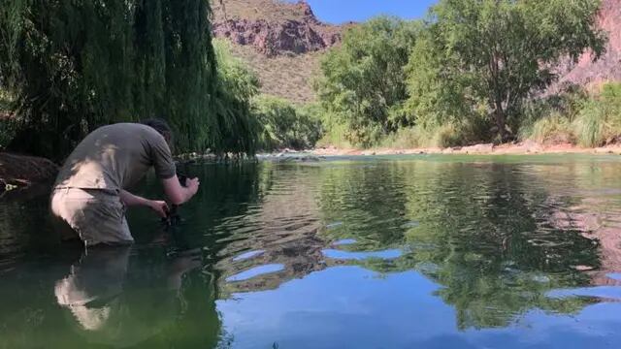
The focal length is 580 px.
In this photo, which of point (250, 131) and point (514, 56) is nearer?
point (250, 131)

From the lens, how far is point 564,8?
4041cm

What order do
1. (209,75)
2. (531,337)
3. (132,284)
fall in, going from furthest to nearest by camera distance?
(209,75) > (132,284) > (531,337)

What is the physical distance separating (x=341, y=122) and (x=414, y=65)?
440 inches

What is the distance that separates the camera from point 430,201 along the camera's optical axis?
381 inches

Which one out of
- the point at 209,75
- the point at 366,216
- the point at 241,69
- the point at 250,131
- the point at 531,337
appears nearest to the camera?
the point at 531,337

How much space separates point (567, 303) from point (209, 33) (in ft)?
30.5

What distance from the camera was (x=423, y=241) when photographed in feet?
19.5

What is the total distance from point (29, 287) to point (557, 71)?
49659 mm

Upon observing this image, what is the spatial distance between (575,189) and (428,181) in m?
3.73

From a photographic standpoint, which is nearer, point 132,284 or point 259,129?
point 132,284

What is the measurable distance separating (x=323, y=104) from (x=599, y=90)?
86.0 ft

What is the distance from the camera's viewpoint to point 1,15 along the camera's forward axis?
320 inches

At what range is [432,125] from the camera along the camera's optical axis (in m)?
44.7

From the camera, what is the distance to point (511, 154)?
3422 cm

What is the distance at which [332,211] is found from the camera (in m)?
8.62

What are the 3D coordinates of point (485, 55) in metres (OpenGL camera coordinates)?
(12.84, 8.71, -42.84)

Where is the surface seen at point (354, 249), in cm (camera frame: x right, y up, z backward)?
(43, -73, -567)

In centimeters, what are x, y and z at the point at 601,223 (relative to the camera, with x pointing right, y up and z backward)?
(343, -58, -691)

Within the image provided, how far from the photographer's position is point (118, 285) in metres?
4.29

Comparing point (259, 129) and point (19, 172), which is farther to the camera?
point (259, 129)

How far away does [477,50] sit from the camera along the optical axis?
42.2 meters

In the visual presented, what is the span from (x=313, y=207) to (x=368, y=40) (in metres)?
46.8
